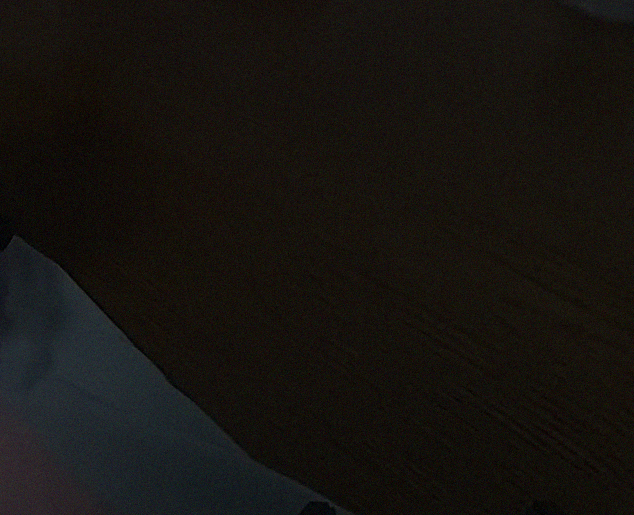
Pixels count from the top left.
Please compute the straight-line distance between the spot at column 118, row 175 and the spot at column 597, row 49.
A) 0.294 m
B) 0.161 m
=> A
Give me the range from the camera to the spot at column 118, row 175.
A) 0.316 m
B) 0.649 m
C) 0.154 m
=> A
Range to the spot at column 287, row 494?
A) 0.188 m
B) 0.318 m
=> A
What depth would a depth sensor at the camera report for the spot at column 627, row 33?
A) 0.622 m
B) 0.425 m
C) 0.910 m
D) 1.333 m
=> B
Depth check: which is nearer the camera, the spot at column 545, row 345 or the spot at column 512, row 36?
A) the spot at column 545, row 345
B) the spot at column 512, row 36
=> A
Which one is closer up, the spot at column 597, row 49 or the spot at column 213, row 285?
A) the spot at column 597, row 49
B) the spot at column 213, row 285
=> B
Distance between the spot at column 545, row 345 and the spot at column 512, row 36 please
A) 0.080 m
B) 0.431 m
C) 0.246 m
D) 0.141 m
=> C
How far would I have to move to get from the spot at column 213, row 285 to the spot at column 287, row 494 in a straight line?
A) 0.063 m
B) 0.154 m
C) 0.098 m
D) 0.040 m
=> C
